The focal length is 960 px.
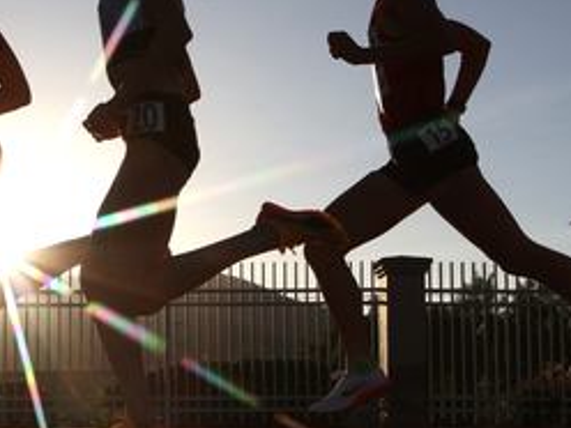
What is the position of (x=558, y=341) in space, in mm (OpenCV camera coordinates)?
(4469, 2154, 16612)

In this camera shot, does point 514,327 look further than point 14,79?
Yes

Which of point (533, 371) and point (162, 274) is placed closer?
point (162, 274)

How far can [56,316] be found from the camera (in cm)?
1571

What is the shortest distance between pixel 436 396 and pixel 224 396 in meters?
3.35

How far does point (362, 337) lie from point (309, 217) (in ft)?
2.79

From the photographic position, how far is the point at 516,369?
1627 cm

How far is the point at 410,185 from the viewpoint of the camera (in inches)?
165

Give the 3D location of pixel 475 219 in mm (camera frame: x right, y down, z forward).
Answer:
(779, 33, 4182)

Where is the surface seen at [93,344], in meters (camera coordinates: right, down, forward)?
(-3.15, 2.13, 15.43)

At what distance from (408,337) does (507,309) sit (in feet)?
8.74

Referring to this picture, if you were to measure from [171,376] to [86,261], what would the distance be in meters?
11.5

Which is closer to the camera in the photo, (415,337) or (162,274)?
(162,274)

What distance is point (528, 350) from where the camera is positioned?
16445 millimetres

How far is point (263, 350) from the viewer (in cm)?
1608

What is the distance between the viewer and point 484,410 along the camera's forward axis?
51.3 ft

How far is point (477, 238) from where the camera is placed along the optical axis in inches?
166

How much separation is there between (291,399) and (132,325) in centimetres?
1133

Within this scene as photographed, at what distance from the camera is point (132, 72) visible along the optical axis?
151 inches

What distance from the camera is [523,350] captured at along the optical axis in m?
16.5

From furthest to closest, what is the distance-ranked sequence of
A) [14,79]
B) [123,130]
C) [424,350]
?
[424,350] > [14,79] > [123,130]

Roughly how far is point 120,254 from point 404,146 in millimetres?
1322

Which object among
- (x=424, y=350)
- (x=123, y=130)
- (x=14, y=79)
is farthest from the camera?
(x=424, y=350)
